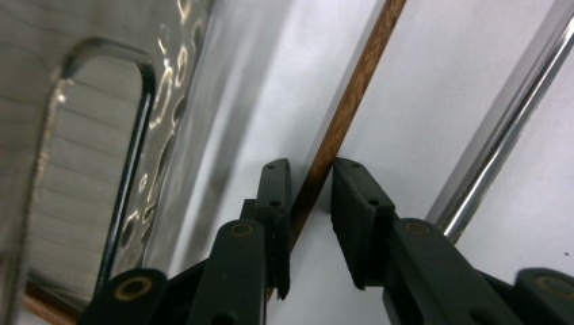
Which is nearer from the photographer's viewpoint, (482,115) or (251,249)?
(251,249)

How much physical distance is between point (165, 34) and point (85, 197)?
66 millimetres

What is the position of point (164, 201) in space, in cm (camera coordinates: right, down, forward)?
(-4.7, 1.5, 11.1)

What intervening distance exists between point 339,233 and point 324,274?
37mm

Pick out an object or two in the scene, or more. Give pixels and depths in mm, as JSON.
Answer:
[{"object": "thin brown chopstick", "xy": [352, 88], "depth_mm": 101}]

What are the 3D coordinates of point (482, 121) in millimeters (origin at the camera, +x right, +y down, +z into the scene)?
(69, -15, 103)

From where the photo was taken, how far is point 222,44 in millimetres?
98

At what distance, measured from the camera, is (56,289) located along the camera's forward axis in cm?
11.7

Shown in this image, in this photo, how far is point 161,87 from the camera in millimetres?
98

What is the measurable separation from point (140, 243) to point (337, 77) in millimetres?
93

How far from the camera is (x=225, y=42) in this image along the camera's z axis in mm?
98

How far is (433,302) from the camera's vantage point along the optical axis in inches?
1.97

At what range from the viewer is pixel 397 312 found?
66 millimetres

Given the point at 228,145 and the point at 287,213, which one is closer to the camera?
the point at 287,213

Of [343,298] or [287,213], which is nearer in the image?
[287,213]

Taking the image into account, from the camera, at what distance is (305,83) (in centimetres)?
10.1

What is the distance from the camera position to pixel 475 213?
0.366 feet

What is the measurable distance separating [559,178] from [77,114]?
6.90 inches
